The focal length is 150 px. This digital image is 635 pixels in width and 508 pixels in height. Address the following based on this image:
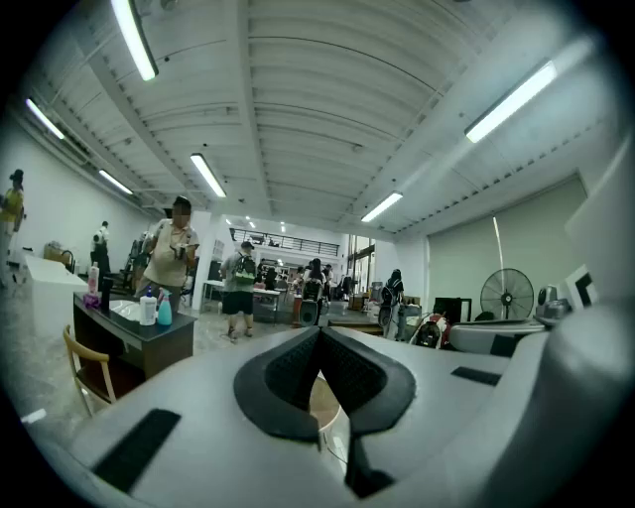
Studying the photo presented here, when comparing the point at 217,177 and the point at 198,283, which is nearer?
the point at 217,177

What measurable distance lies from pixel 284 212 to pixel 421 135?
3.356 m

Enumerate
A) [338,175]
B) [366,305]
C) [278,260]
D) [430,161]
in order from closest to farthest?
[430,161] < [338,175] < [366,305] < [278,260]

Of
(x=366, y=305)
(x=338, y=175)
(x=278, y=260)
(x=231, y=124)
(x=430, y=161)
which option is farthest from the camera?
(x=278, y=260)

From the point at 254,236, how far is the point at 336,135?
5229 mm

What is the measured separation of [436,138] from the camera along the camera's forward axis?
48.85 inches

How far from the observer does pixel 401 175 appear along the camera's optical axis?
201.5cm

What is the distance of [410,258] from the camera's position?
12.016ft

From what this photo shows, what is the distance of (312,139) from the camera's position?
163.3cm

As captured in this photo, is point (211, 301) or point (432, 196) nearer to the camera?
point (432, 196)

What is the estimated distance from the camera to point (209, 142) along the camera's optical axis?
5.284ft

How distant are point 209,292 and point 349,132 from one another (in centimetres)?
422.3

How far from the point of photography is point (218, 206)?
11.474 feet

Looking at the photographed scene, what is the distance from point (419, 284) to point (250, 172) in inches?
172.56

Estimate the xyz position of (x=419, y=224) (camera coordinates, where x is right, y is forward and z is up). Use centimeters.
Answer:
(262.6, 341.3, 72.0)

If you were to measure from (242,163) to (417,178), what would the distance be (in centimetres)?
283.5

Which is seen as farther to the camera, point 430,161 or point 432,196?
point 432,196

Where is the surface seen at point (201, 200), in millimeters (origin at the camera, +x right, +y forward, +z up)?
(-2940, 3151, 1316)

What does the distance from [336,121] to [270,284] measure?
13.954ft

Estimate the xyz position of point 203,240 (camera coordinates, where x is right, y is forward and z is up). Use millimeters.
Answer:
(-2889, 3276, 304)

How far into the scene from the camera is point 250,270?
225.0 cm

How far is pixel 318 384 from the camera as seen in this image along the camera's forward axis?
0.799 m

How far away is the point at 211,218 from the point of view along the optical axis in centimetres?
343.1
